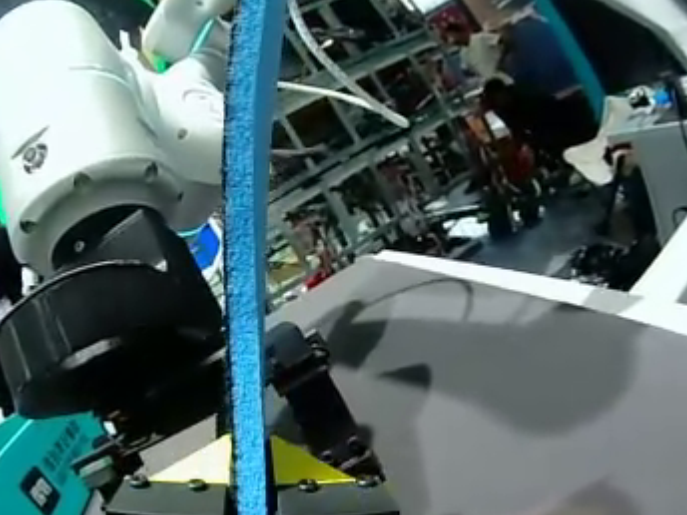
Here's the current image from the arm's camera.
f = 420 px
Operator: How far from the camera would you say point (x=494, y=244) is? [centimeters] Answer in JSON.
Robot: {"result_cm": 267}
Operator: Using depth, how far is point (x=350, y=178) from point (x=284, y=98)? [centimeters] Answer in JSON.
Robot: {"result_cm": 60}
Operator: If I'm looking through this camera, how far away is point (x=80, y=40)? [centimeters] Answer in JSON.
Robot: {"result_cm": 19}
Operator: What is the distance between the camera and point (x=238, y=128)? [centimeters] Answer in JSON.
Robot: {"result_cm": 7}
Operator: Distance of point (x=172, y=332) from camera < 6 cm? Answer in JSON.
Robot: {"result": false}
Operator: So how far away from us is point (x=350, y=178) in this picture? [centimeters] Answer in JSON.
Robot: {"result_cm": 246}
